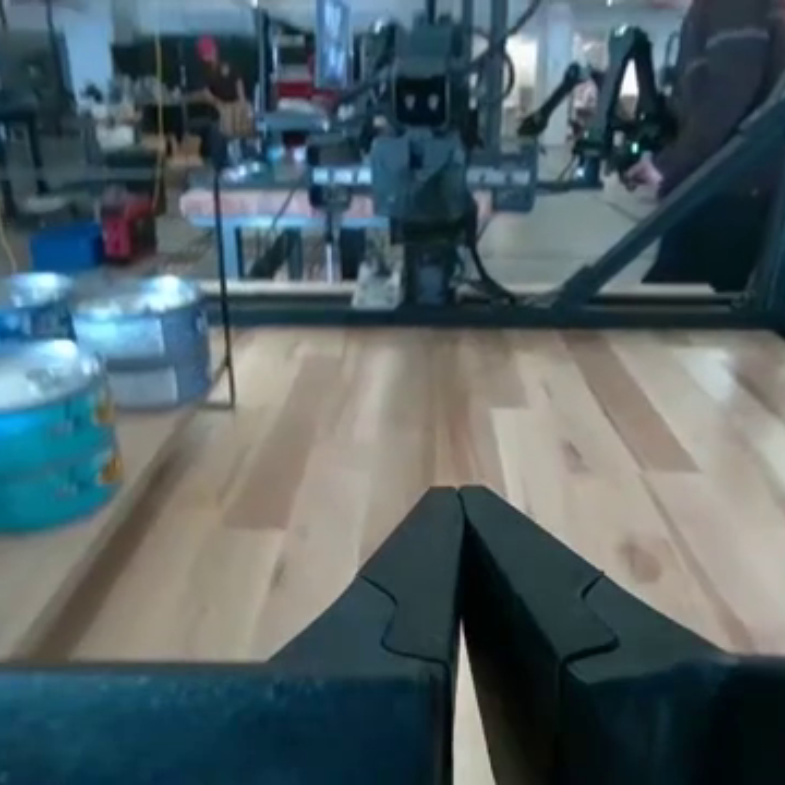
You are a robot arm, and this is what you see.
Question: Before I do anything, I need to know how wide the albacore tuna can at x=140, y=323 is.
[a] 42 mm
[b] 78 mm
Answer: [b]

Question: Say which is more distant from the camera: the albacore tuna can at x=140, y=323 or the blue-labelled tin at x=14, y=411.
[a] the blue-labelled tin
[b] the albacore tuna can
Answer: [b]

